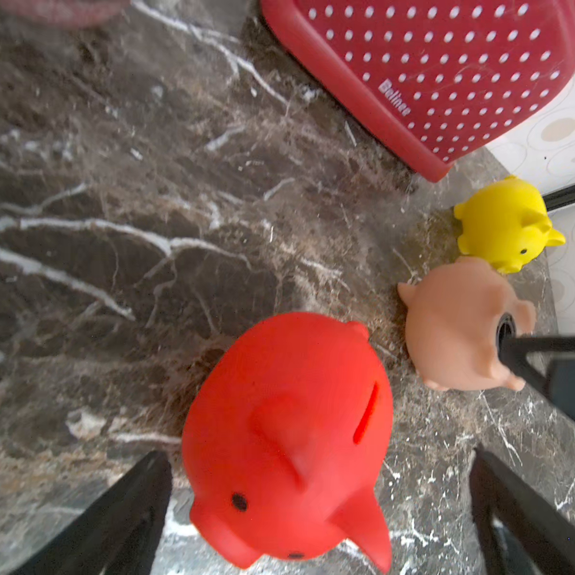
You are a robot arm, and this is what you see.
If paint floods the photo upward from the bottom, does the red piggy bank seen at (x=286, y=432) stay clear of it longer than the peach piggy bank seen at (x=465, y=310)?
=> no
Going left to right through the image, is the peach piggy bank seen at (x=465, y=310) the first of the red piggy bank seen at (x=286, y=432) and the peach piggy bank seen at (x=465, y=310) you would count?
=> no
Would pushing the yellow piggy bank seen at (x=510, y=230) away from the red piggy bank seen at (x=286, y=432) send it rightward in this image?
=> yes
